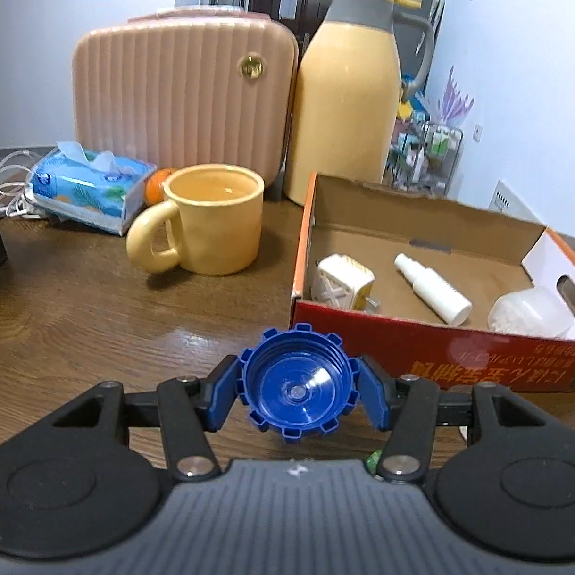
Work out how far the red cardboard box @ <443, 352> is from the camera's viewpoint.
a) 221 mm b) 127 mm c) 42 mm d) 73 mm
a
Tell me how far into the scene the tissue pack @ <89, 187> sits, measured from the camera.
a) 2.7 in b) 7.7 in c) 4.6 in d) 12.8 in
d
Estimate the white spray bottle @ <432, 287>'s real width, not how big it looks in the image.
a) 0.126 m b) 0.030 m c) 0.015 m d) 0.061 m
b
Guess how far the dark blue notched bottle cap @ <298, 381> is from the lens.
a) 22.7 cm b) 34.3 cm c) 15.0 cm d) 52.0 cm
c
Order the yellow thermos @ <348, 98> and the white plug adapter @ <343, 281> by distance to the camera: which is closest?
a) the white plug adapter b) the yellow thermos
a
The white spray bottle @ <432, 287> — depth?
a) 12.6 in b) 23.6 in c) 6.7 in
a
